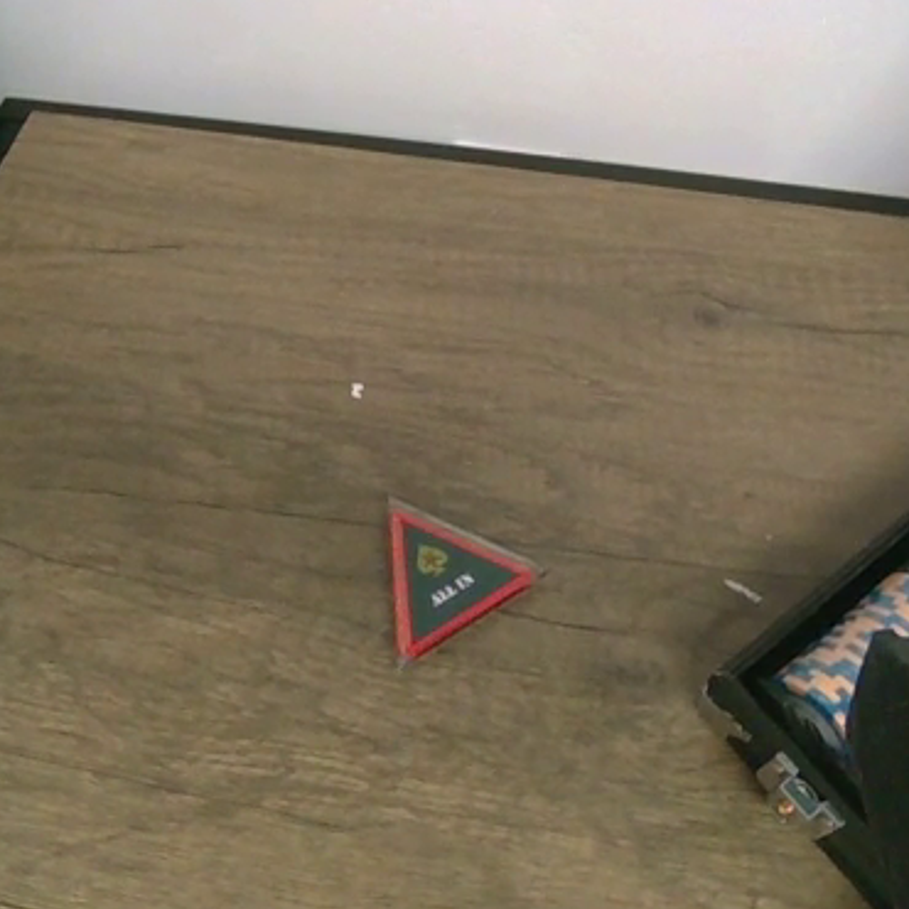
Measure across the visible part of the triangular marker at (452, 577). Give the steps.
Real span ≈ 5.7 cm
Endpoints: (394, 582), (539, 572)
Apparent span = √((539 − 394)² + (582 − 572)²) = 145 px
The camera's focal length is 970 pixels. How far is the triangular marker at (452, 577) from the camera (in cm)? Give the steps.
Depth = focal length × real span ÷ apparent span = 970 × 5.7 ÷ 145 = 38.1 cm
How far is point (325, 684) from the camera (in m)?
0.353
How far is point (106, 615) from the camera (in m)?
0.366
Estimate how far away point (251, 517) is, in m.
0.395
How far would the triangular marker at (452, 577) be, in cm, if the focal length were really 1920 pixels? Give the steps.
Depth = focal length × real span ÷ apparent span = 1920 × 5.7 ÷ 145 = 75.5 cm
